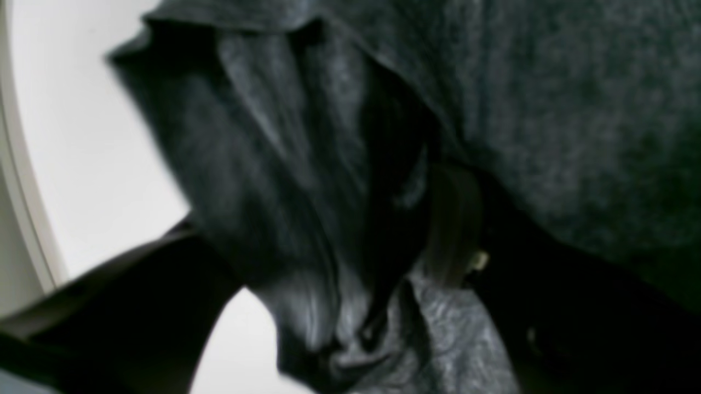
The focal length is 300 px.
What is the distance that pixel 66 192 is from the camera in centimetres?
27.8

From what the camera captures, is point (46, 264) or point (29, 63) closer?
point (29, 63)

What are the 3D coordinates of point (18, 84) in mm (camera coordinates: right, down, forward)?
(-286, -98, 245)

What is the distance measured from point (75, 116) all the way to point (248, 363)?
23.8 cm

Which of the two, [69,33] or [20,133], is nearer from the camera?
[69,33]

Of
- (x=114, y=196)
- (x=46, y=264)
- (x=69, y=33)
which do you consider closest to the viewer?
(x=69, y=33)

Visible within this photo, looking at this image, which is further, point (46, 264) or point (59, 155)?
point (46, 264)

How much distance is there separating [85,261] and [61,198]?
7.5cm

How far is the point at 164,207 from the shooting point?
0.221 m

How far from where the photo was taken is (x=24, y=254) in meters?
0.410

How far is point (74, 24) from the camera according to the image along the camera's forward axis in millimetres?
191

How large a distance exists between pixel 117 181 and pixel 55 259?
23.8 cm

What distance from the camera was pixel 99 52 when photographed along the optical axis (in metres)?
0.191

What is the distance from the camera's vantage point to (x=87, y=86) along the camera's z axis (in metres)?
0.207

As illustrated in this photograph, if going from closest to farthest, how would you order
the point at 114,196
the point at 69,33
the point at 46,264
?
the point at 69,33 < the point at 114,196 < the point at 46,264

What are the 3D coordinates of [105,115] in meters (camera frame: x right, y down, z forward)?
(-0.179, -0.060, 0.210)

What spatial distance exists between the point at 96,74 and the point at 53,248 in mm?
277

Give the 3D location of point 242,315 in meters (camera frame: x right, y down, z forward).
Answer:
(-0.086, 0.087, 0.224)

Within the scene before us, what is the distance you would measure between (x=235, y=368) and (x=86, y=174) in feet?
0.688

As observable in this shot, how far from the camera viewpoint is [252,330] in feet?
0.741

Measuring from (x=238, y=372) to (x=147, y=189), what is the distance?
0.171m

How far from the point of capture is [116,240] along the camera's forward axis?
26.9cm

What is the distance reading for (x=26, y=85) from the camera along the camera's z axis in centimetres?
24.0
